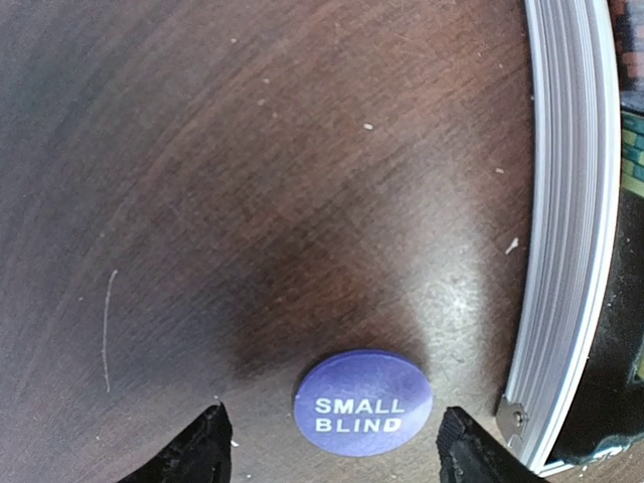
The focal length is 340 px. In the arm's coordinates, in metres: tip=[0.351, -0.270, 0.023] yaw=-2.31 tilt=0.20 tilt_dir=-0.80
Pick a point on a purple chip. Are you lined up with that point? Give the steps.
Purple chip: at (363, 403)
Where the gripper would land: (334, 408)
Error right in the image: about 0.009 m
Error up in the image: about 0.002 m
Image right, in the arm's axes = (cos(yaw), sin(yaw)) = (cos(-2.31), sin(-2.31)) = (-0.674, -0.739)
Image up, in the arm's axes = (-sin(yaw), cos(yaw)) = (0.739, -0.674)
Move = error right * image right + error up * image up = 0.009 * (-0.674, -0.739) + 0.002 * (0.739, -0.674) = (-0.005, -0.008) m
New position = tip + move = (0.351, -0.270) + (-0.005, -0.008) = (0.346, -0.278) m
Distance to move = sqrt((-0.005)^2 + (-0.008)^2) = 0.009 m
Lined up (within 0.02 m)? 0.009 < 0.02, so yes
